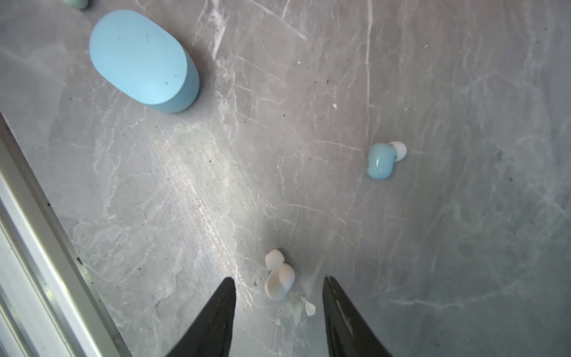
Comparing the light blue earbud at (381, 160) with the white earbud at (279, 280), which one lies farther from the fingertips of the gripper?
The light blue earbud.

Is the gripper to the left or right of the shut light blue case at (142, 59) in the image?
Right.

After the gripper moves 1 in in its pointing direction, are the fingertips beyond the point level with the shut light blue case at (142, 59)? True or false?
False.

Going by the picture alone, is the shut light blue case at (142, 59) up or down from the white earbud at (279, 280)? One word.
Up.

